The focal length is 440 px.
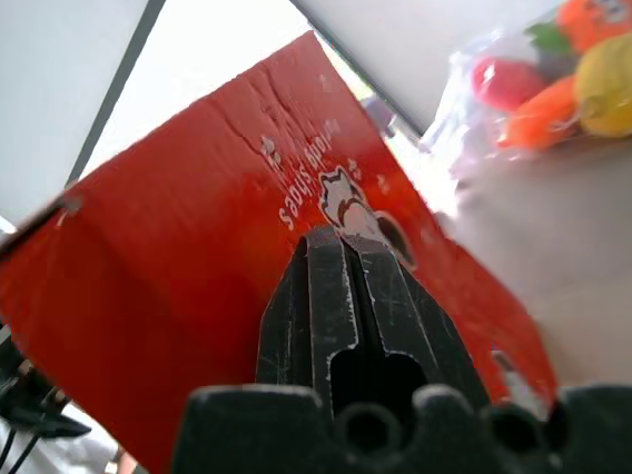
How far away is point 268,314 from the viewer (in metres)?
0.07

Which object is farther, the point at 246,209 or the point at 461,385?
the point at 246,209

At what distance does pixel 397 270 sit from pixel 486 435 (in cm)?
2.9

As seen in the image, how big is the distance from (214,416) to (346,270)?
0.107 ft

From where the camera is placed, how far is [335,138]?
17.6cm

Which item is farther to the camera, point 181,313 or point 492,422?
point 181,313

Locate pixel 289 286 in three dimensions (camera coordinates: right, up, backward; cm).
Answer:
(-0.4, -0.8, -7.5)

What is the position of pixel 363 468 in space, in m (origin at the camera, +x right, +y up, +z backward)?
(0.005, -0.026, -0.050)

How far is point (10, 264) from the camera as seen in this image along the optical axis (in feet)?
0.28

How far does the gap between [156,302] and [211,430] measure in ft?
0.12

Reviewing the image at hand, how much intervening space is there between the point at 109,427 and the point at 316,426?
0.161 feet

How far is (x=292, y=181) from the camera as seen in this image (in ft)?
0.44

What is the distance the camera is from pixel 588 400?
58 millimetres

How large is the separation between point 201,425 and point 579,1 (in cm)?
52.9

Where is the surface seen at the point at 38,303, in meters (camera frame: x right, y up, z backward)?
(-0.054, -0.013, -0.084)

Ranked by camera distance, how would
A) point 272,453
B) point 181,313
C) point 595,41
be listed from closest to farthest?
1. point 272,453
2. point 181,313
3. point 595,41

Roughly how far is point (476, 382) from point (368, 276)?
23mm

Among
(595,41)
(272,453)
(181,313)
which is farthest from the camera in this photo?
(595,41)

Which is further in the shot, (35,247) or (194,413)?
(35,247)

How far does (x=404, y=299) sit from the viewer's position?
0.07 meters

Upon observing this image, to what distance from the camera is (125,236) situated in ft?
0.27

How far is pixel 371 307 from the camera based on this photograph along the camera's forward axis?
0.07 m

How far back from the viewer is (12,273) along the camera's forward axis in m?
0.09
